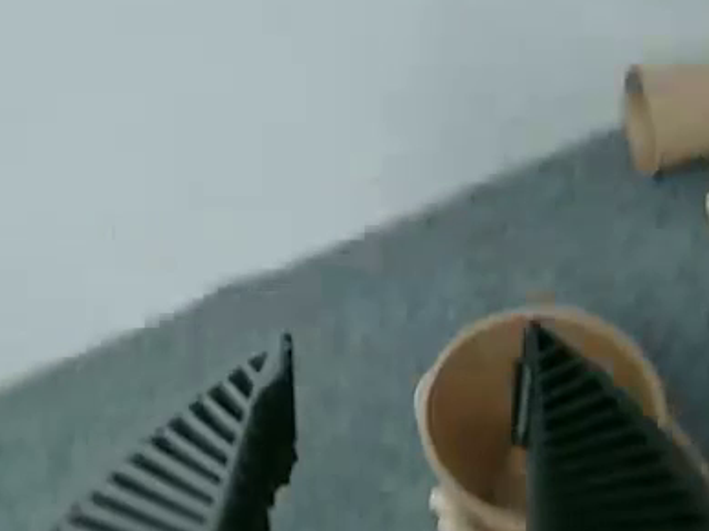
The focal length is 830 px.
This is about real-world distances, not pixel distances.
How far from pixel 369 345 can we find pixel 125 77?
0.21 m

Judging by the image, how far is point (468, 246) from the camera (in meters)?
0.46

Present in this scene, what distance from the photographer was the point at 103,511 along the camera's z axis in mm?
93

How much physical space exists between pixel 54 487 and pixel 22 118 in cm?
21.2

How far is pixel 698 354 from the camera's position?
398mm

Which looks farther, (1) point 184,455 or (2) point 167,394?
(2) point 167,394

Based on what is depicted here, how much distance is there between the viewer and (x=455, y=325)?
0.44 m

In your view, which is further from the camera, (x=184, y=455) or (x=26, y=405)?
(x=26, y=405)

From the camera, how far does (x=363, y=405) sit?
0.43 m

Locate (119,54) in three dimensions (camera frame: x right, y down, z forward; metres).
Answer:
(-0.134, -0.121, 0.472)

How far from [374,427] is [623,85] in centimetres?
28.4

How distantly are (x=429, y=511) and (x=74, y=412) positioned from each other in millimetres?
216

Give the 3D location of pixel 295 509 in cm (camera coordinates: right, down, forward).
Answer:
(-2.8, 11.7, 41.1)

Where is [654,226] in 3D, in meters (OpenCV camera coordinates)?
(0.158, -0.021, 0.437)

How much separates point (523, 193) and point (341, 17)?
14.6cm

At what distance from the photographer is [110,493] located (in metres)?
0.10

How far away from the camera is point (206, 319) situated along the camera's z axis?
0.49 m

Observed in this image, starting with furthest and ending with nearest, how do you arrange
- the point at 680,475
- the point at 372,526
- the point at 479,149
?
the point at 479,149 > the point at 372,526 > the point at 680,475

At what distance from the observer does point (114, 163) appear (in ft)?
1.73

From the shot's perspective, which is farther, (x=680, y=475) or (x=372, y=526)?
(x=372, y=526)

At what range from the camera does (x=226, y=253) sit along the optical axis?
0.59 meters

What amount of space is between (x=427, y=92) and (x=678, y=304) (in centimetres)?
20.5

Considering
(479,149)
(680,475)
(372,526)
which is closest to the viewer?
(680,475)
